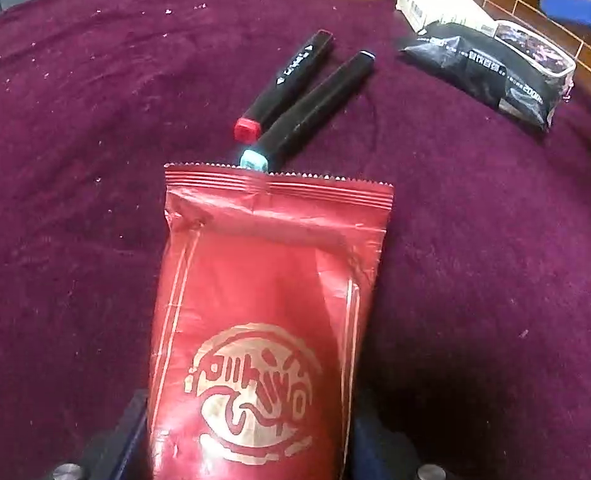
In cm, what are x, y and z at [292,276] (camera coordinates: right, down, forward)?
(-0.1, 1.1, 11.7)

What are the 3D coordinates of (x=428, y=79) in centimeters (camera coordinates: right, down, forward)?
(10.3, -12.6, 26.8)

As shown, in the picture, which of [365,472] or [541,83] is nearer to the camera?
[365,472]

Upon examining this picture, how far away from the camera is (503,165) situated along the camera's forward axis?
0.216 meters

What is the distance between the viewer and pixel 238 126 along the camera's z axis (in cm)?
19.5

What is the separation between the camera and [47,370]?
0.118 m

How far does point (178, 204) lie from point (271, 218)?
0.105 feet

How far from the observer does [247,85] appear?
0.233 meters

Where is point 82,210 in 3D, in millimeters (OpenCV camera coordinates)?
(-100, -17, 165)

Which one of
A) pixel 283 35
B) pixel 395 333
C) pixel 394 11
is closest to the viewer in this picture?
pixel 395 333

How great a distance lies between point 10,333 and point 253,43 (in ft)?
0.843

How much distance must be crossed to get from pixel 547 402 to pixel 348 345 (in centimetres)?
10.3

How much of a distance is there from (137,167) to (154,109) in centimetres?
5.2

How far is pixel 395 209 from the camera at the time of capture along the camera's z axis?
18.1 cm

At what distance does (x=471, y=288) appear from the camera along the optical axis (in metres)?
0.160

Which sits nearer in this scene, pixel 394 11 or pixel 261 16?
pixel 261 16

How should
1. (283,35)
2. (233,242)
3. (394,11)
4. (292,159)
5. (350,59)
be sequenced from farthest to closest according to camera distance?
1. (394,11)
2. (283,35)
3. (350,59)
4. (292,159)
5. (233,242)

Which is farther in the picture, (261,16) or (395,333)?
(261,16)

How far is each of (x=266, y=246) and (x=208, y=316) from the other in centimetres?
3.0

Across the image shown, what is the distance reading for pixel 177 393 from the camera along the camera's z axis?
0.302 ft

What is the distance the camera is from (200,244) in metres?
0.121

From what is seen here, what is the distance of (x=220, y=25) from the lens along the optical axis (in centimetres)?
29.4

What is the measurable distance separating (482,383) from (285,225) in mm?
99
